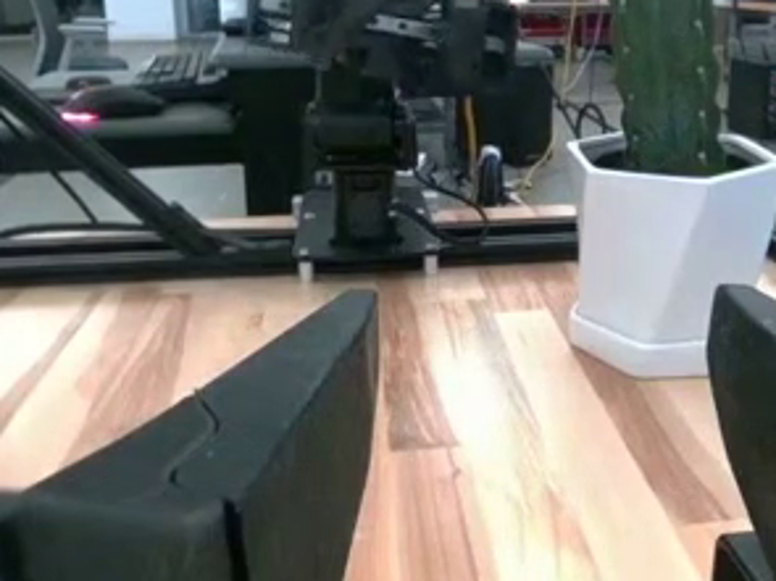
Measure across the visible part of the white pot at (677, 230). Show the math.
Real size: about 12.9 cm
Edge pixels: (580, 255), (764, 255)
Apparent size = 764 - 580 = 184 px
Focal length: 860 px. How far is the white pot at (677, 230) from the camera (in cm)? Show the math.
Distance from the camera = focal length * real size / apparent size = 860 * 12.9 / 184 = 60.3 cm
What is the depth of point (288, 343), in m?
0.087
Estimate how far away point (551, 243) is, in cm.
82.7
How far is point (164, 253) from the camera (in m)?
0.789
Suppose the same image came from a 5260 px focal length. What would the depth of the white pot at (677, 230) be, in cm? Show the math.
Distance from the camera = focal length * real size / apparent size = 5260 * 12.9 / 184 = 368.8 cm
